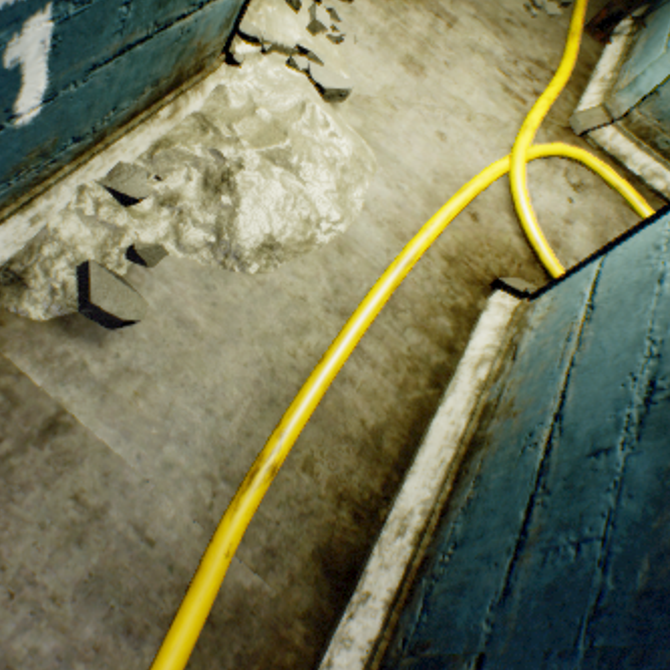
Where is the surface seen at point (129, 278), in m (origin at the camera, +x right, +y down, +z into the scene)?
(-0.74, -0.21, 2.24)

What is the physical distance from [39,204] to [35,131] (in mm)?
383

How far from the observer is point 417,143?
10.8 ft

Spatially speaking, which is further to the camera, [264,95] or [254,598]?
[264,95]

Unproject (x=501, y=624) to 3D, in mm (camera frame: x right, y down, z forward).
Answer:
(363, 626, 1635)

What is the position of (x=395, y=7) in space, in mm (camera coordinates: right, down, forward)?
(381, -2053, 3771)

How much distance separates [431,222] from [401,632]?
1.70 metres

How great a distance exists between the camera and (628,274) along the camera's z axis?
87.3 inches

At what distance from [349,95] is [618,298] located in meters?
1.64

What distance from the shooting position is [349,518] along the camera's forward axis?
2.29 metres

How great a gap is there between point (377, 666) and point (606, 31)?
4.86 m

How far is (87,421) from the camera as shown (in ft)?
6.57

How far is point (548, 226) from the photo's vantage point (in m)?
3.48

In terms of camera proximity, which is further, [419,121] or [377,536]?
[419,121]

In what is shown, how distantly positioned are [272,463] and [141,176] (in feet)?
3.75

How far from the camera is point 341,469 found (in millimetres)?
2349

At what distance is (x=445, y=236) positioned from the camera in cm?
309

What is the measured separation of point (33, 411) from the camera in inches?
76.2

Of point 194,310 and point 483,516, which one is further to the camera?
point 194,310

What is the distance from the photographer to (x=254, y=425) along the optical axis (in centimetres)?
226

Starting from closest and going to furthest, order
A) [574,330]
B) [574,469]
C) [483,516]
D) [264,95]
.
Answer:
[574,469]
[483,516]
[574,330]
[264,95]

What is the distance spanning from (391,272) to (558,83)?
2221mm

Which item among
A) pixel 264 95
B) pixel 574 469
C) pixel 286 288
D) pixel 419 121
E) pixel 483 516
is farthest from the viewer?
pixel 419 121
